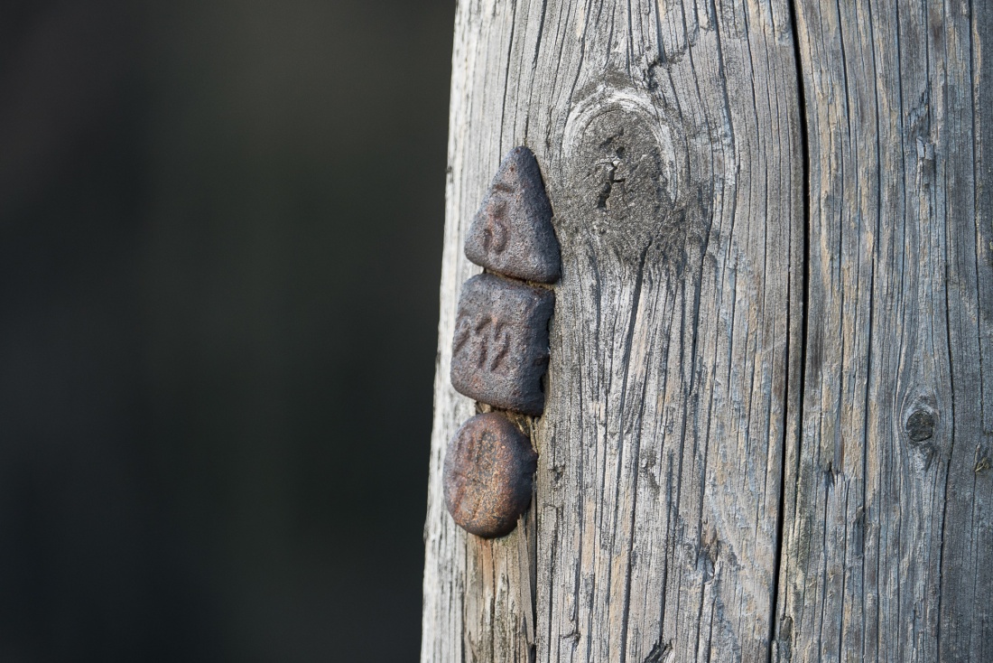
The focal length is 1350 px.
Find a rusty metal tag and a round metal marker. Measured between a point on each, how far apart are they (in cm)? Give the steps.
Rusty metal tag: at (503, 343), depth: about 23.9 cm
Round metal marker: at (488, 475), depth: about 24.3 cm
Gap across the image: about 2.4 cm
Depth gap = 24.3 - 23.9 = 0.4 cm
Straight-line distance = sqrt(gap across the image^2 + depth gap^2) = sqrt(2.4^2 + 0.4^2) = 2.4 cm
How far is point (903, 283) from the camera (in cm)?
21.6
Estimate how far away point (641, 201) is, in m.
0.225
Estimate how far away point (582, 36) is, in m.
0.231
